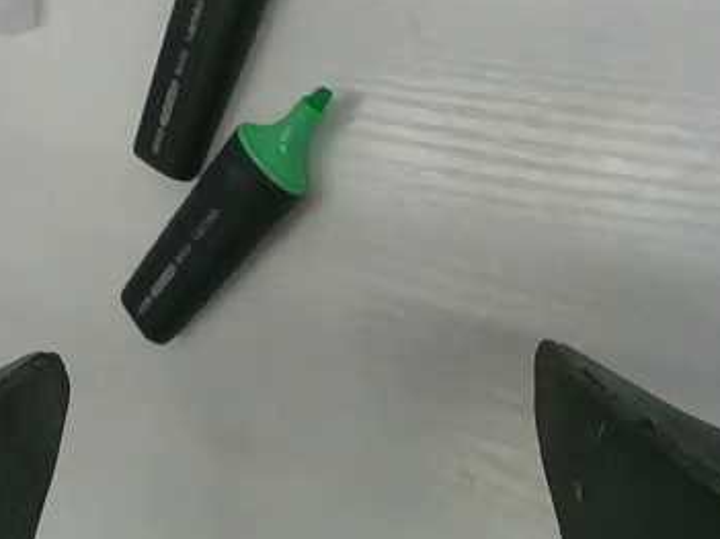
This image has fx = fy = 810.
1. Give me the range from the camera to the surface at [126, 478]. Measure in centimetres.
The surface at [126, 478] sits about 27.6 cm away.
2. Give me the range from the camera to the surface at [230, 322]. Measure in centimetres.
The surface at [230, 322] sits about 24.7 cm away.
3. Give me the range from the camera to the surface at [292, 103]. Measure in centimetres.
The surface at [292, 103] sits about 22.9 cm away.
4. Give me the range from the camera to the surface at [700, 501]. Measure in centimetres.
The surface at [700, 501] sits about 8.5 cm away.
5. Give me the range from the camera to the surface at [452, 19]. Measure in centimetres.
The surface at [452, 19] sits about 20.4 cm away.
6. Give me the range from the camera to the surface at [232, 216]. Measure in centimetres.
The surface at [232, 216] sits about 22.5 cm away.
